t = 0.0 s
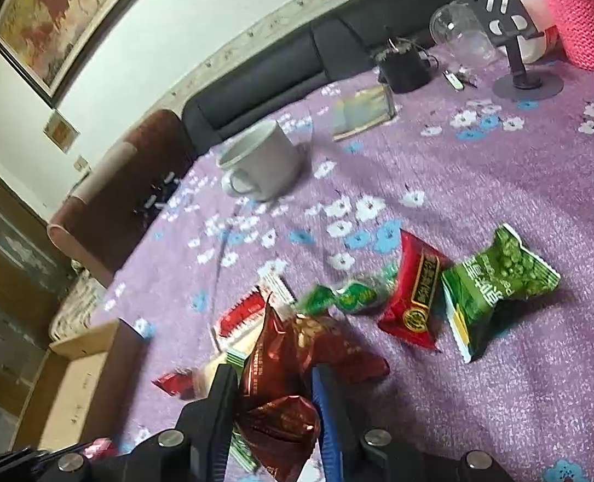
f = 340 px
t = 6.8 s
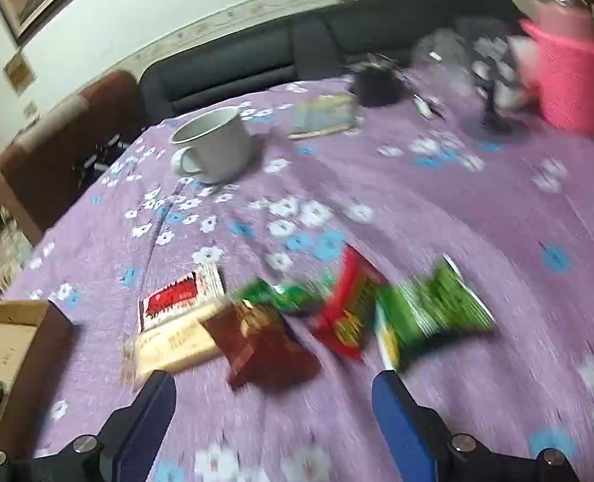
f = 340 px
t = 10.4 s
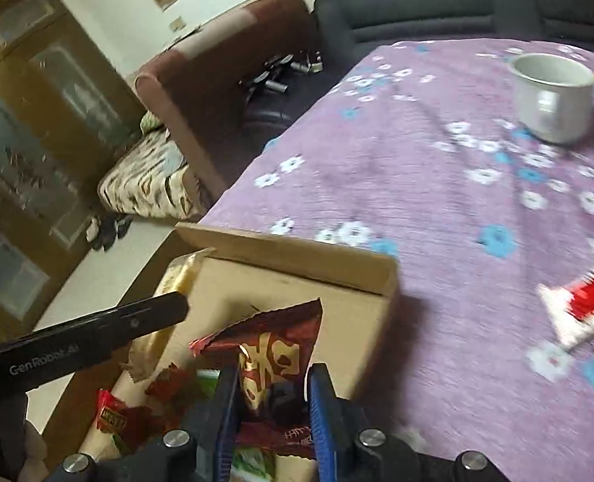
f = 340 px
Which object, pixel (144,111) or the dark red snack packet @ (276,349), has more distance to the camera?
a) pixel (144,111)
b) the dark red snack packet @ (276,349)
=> a
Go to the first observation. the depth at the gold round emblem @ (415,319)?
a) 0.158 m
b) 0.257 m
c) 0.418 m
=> a
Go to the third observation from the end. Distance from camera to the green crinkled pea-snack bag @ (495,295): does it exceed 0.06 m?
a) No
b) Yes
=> b
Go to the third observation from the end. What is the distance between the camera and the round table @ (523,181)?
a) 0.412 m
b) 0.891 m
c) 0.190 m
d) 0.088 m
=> c
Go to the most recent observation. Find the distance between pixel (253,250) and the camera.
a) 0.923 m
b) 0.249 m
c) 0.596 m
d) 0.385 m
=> b
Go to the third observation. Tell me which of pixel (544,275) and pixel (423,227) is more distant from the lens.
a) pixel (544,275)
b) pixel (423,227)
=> b
